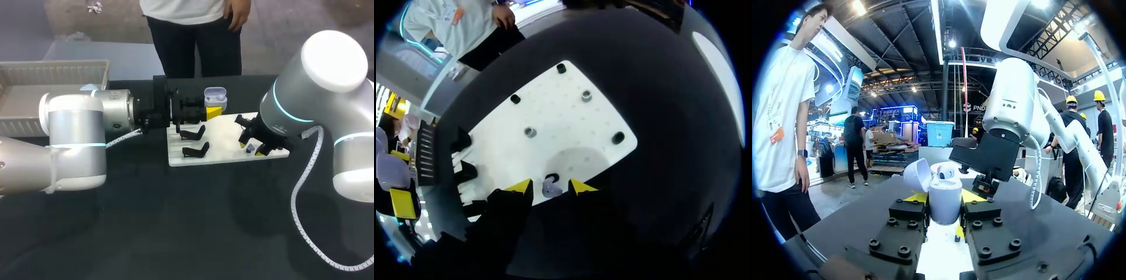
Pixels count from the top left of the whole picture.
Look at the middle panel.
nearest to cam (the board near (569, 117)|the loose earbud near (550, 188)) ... the loose earbud
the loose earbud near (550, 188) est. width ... 14 millimetres
